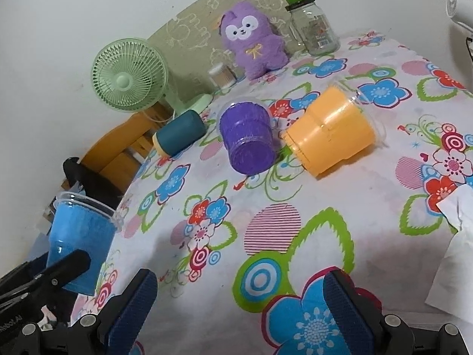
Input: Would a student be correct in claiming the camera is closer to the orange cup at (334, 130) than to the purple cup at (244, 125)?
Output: Yes
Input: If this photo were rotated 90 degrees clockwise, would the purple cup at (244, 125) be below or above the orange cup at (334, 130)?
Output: Above
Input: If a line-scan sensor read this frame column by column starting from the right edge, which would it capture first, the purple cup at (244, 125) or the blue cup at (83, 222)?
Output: The purple cup
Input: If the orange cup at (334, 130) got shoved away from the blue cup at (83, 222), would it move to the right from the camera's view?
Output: Yes
